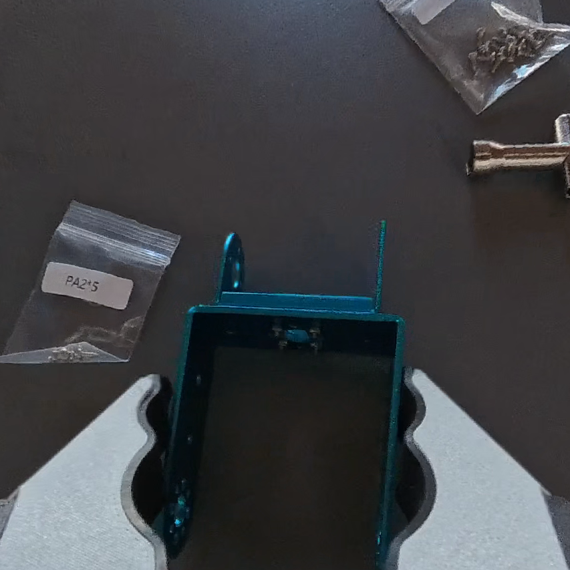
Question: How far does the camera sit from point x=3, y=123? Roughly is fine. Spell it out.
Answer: Twenty-one centimetres.

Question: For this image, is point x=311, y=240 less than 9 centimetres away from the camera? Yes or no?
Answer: No.

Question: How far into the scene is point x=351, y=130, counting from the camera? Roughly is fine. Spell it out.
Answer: Nineteen centimetres.

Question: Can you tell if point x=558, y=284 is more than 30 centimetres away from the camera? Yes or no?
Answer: No.

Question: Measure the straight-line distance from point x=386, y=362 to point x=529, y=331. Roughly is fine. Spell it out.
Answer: Four centimetres.

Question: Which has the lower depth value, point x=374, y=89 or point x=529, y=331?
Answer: Point x=529, y=331.

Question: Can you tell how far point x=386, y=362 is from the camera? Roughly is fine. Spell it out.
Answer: Sixteen centimetres.

